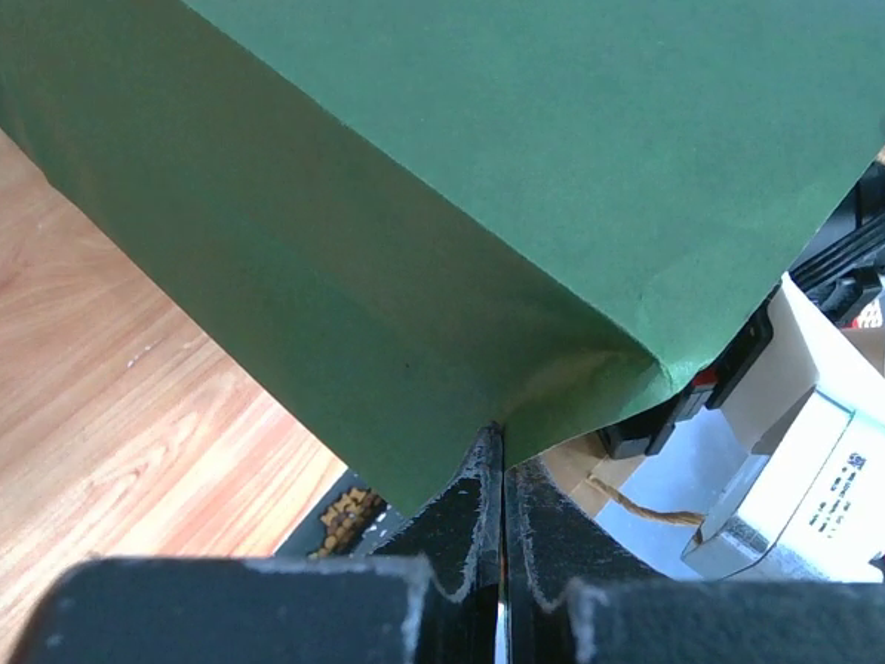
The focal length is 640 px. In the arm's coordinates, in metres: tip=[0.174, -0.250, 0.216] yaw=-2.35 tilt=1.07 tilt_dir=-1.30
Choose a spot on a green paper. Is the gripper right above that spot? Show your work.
Green paper: at (473, 206)
Going straight down, the gripper lands at: (209, 386)
Offset right in the image ≈ -0.032 m (measured in the arm's xy plane; from this camera angle, the point appears right of the landing spot)
Offset up in the image ≈ 0.044 m
Image right, in the arm's axes = (cos(yaw), sin(yaw)) = (cos(-2.35), sin(-2.35)) = (-0.703, -0.711)
Image up, in the arm's axes = (-sin(yaw), cos(yaw)) = (0.711, -0.703)
Move = offset right × image right + offset up × image up = -0.032 × (-0.703, -0.711) + 0.044 × (0.711, -0.703) = (0.054, -0.008) m
Target = tip + move = (0.174, -0.250) + (0.054, -0.008) = (0.228, -0.258) m
Distance to move = √(0.054² + (-0.008)²) = 0.055 m
Lined up (within 0.02 m)? 0.055 ≥ 0.02, so no
